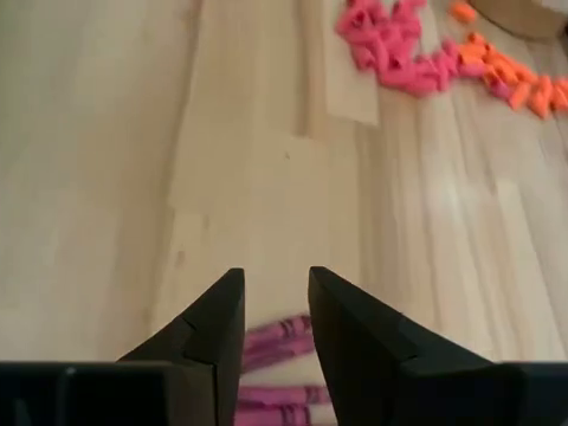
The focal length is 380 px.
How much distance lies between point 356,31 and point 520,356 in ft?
0.810

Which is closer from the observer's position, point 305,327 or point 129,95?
point 305,327

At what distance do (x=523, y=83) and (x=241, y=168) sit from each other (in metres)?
0.278

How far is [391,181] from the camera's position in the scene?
259 millimetres

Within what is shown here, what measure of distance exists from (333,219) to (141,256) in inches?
4.35

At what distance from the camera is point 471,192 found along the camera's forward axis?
284mm

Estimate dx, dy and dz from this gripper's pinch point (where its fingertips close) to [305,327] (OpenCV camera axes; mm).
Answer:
(11, 36, 79)

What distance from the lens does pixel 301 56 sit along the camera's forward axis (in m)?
0.276

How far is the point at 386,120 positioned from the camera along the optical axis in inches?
11.09

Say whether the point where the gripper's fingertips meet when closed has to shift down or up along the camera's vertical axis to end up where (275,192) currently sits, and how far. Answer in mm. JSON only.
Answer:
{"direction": "up", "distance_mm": 31}

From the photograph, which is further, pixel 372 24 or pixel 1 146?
pixel 372 24

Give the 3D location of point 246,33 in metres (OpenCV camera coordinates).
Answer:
(-0.026, -0.124, 0.265)

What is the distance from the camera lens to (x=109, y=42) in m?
0.219

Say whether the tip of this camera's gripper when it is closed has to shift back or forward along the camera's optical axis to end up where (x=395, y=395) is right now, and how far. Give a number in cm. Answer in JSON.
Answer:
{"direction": "back", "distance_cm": 4.8}

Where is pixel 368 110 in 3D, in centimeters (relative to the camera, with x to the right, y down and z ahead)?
(5.9, -7.2, 27.9)

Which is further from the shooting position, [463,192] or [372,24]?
[372,24]

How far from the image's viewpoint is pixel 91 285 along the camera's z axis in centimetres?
16.3

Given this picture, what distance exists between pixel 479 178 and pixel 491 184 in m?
0.010

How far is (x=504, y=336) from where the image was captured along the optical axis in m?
0.242

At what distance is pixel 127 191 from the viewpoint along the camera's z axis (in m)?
0.187

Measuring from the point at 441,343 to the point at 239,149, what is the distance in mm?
175

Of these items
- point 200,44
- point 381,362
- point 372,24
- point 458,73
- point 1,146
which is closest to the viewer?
point 381,362

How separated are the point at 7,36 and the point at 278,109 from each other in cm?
15.9

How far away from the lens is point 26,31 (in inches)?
7.88

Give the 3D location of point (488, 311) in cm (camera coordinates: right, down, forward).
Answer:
(12.4, 6.0, 24.5)

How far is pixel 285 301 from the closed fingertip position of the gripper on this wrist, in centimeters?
9.0

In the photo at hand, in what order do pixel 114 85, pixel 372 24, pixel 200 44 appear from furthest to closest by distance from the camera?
pixel 372 24, pixel 200 44, pixel 114 85
